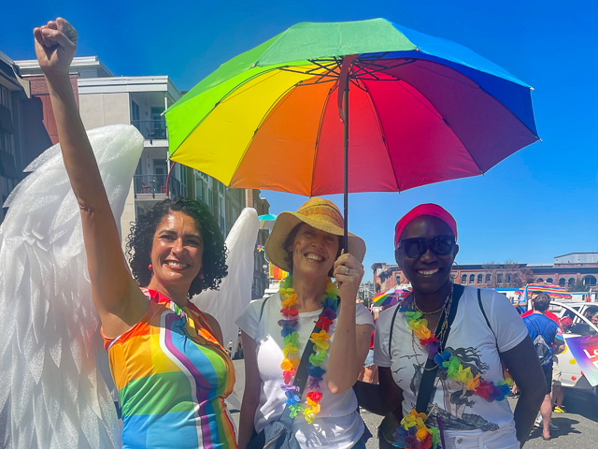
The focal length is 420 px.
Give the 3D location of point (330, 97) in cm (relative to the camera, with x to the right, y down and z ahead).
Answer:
(20, -79, 262)

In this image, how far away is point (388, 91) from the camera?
8.38 feet

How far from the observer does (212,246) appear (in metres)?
2.27

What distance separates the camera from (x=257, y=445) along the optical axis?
1.93 metres

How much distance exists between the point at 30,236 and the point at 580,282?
91.8 m

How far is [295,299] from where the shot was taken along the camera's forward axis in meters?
2.13

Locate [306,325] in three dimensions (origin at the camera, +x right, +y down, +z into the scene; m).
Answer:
(0.03, 0.49, 2.03)

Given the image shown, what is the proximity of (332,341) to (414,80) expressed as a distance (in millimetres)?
1531

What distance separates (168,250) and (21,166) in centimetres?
1922

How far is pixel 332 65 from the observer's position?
7.00ft

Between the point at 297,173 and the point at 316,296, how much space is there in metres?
1.03

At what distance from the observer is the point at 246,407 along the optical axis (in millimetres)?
2021

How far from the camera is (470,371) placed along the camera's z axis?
5.95 ft

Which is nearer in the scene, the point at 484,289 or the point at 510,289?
the point at 484,289

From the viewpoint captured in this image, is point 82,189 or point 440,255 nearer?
point 82,189

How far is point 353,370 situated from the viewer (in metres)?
1.77

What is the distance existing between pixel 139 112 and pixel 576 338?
19430mm

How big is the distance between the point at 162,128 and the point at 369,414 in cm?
1686

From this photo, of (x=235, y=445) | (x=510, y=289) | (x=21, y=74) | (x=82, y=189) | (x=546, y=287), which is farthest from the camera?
(x=21, y=74)

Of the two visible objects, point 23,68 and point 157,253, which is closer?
point 157,253

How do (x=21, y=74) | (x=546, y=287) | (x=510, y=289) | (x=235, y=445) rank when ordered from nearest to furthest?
1. (x=235, y=445)
2. (x=546, y=287)
3. (x=510, y=289)
4. (x=21, y=74)

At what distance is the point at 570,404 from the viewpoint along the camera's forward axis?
7.05m

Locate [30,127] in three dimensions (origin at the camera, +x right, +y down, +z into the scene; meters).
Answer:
(-11.71, -4.21, 18.19)
